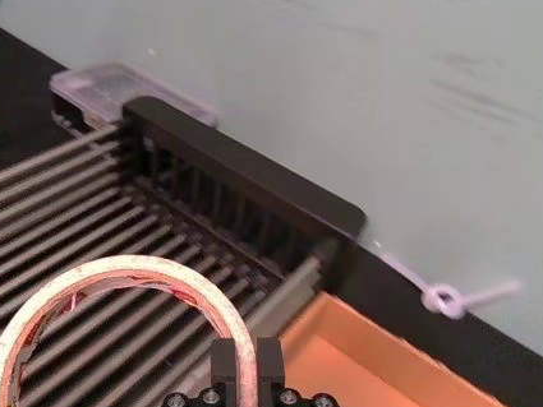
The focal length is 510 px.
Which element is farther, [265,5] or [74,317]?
[265,5]

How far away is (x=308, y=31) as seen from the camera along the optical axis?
390 mm

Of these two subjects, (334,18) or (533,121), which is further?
(334,18)

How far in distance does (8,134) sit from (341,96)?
0.338m

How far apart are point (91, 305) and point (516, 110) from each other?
300mm

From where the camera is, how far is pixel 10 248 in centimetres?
35.7

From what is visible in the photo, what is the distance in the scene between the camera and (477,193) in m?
0.358

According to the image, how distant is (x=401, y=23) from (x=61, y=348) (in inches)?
12.00

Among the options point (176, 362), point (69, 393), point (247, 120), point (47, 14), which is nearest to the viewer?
point (69, 393)

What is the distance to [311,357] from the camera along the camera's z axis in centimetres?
34.3

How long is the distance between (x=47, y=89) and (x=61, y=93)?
11.0cm

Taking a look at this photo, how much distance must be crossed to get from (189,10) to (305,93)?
0.145 m

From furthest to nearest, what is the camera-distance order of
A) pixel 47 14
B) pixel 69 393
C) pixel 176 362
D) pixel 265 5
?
pixel 47 14, pixel 265 5, pixel 176 362, pixel 69 393

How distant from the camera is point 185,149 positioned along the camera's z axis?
1.229 ft

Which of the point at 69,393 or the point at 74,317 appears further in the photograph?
the point at 74,317

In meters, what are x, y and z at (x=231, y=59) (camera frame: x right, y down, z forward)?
(-0.036, -0.130, 0.452)

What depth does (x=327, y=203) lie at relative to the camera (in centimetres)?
33.7

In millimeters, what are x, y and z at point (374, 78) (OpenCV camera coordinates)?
(74, -91, 371)

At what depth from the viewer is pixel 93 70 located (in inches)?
20.51

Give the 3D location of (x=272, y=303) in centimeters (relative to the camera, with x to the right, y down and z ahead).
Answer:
(0.0, 5.4, 27.6)

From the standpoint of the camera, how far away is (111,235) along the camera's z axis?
0.394m

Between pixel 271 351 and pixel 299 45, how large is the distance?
0.950 ft

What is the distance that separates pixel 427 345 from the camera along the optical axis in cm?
37.1
